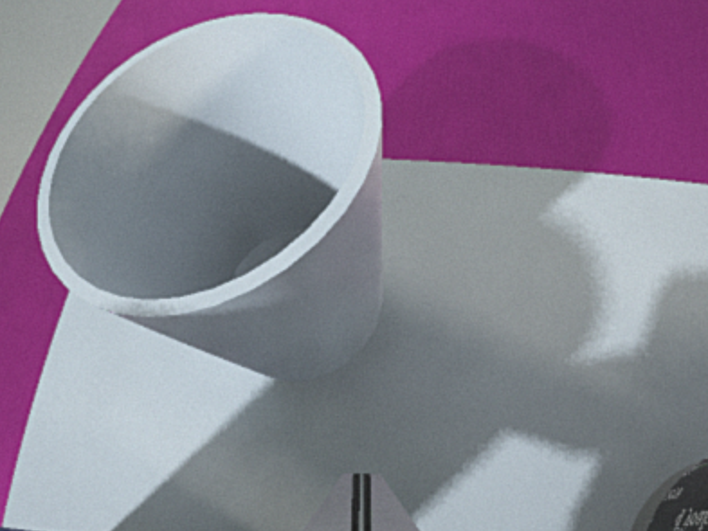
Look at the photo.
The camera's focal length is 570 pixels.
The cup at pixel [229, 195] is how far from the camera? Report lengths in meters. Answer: It's roughly 0.162 meters from the lens.
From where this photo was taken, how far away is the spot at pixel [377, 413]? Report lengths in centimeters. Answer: That's 15.4 centimeters.
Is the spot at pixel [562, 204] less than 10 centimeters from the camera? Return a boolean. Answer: false
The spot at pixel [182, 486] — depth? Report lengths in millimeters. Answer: About 154 millimeters.
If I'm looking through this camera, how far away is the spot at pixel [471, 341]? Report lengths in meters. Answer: About 0.159 meters.
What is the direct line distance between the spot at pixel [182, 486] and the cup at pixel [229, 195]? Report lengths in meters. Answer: Estimated: 0.087 meters.
